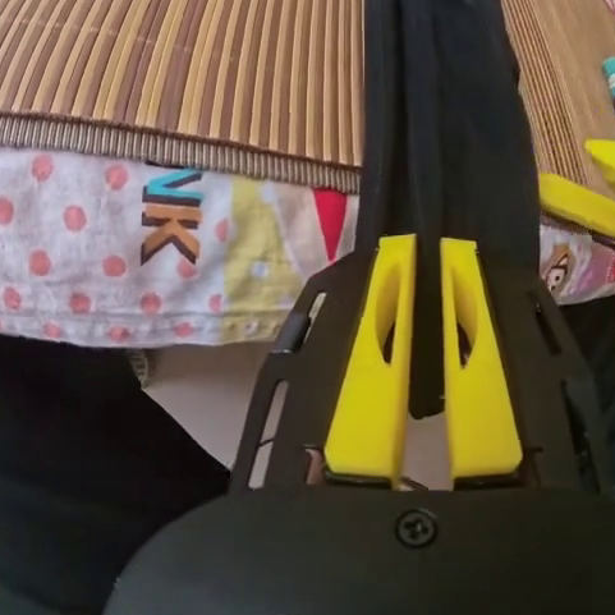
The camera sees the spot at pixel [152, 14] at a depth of 0.130 m.
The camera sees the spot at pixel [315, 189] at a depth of 0.165 m.
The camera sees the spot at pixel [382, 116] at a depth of 0.162 m.
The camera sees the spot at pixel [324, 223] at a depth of 0.170 m.
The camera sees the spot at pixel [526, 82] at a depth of 0.272 m.
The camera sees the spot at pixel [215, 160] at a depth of 0.143 m.
